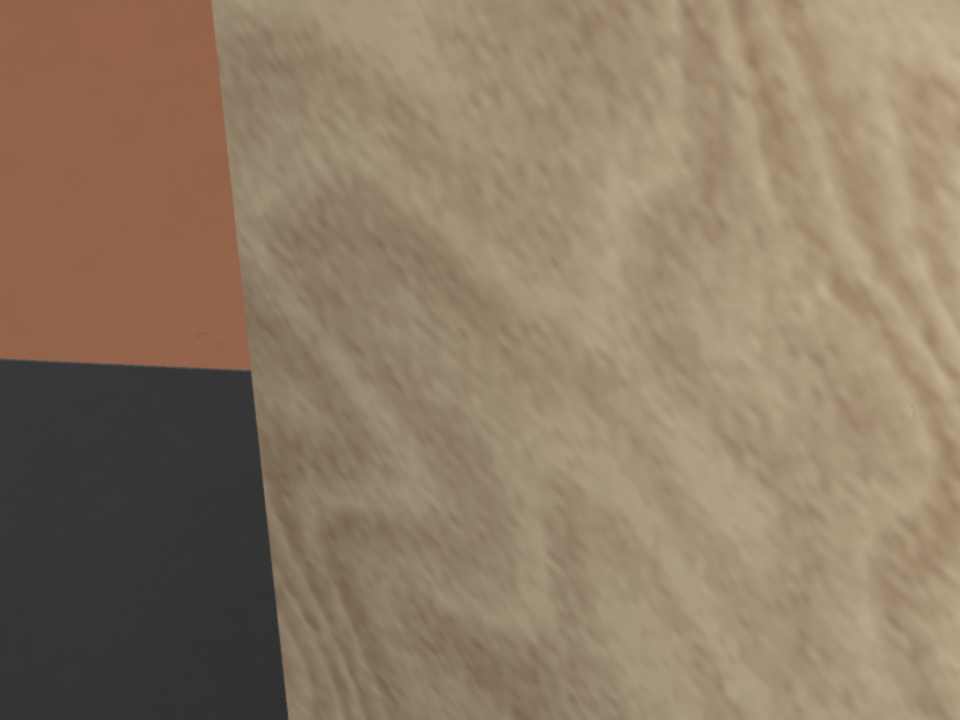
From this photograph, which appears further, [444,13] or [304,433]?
[304,433]

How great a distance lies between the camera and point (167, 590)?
919mm

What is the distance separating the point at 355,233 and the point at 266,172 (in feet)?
0.061

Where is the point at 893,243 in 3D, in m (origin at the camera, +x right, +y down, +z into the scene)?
(0.044, -0.012, 0.462)

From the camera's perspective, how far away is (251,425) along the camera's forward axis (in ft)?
3.101

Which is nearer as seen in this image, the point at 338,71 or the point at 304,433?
the point at 338,71

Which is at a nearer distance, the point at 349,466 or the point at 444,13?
the point at 444,13

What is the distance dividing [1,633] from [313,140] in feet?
1.213

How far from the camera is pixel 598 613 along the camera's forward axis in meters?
0.575

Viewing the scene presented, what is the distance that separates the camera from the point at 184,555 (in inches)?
36.38

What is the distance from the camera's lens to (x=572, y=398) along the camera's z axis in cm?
54.5

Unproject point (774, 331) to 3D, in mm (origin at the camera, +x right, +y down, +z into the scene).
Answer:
(33, -3, 493)

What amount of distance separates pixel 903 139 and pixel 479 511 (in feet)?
0.498

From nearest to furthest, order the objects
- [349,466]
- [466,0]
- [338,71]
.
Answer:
[466,0], [338,71], [349,466]

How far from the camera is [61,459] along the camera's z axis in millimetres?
941

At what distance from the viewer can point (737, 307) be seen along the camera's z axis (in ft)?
1.630

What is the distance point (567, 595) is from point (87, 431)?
378 mm

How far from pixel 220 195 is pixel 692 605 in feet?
4.669

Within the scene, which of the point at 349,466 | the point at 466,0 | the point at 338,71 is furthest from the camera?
the point at 349,466

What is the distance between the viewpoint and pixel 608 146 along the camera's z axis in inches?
19.66

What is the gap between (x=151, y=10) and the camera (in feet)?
6.674

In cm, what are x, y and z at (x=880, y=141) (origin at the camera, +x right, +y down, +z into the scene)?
(4.1, -2.3, 45.2)

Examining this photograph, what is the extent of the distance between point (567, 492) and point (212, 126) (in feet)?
4.720
